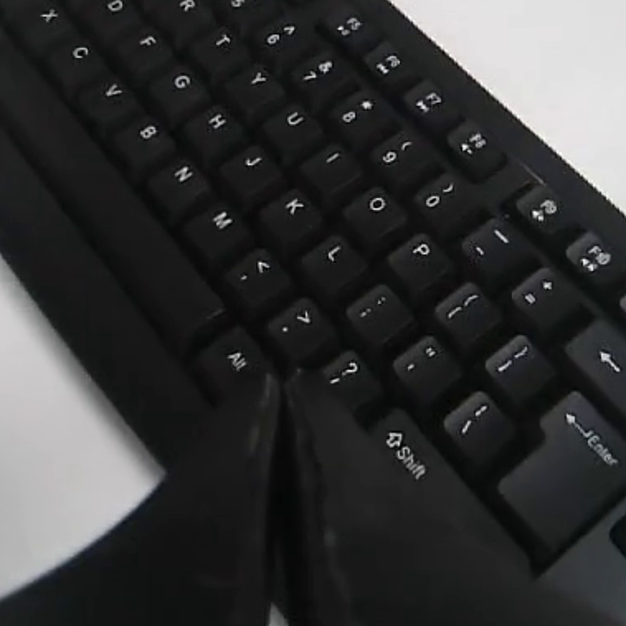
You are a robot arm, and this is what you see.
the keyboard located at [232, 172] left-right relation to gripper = left
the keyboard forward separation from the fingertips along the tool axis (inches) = 5.1
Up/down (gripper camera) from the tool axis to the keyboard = up
